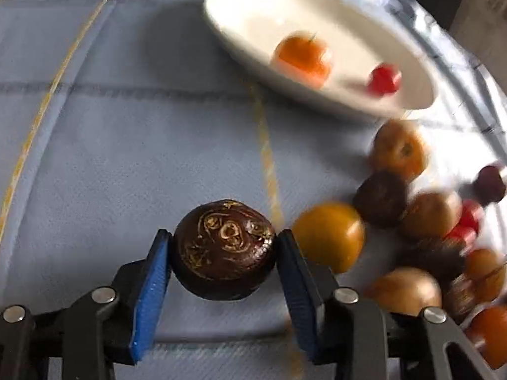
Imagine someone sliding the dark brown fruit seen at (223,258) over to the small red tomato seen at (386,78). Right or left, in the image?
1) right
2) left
1
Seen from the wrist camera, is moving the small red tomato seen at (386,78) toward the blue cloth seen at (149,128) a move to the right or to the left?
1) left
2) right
1
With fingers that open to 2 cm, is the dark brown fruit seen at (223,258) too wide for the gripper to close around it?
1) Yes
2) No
1
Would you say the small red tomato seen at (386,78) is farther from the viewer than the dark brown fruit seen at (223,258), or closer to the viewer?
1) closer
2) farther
2
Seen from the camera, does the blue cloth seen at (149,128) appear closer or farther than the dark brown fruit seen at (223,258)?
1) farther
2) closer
1
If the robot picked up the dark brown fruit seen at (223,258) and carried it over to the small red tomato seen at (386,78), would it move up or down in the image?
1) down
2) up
2
